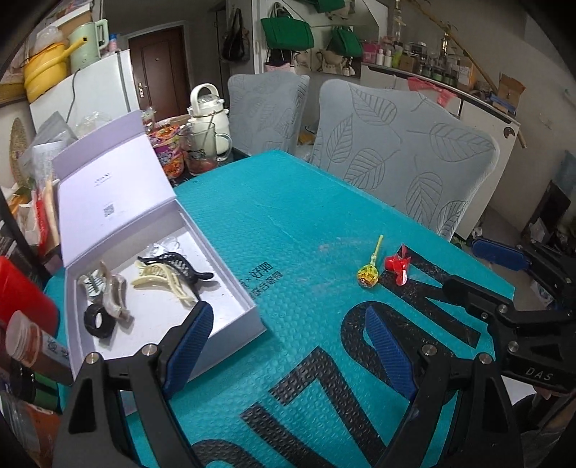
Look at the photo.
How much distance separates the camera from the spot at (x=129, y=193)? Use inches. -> 11.0 in
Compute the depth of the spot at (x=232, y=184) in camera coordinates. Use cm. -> 40.1 cm
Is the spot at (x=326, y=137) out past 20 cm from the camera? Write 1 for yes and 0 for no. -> 1
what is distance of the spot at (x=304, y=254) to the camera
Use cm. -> 29.6 cm
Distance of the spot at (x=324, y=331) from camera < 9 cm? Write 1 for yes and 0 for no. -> 0
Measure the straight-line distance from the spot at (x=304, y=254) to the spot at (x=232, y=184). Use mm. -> 208 mm
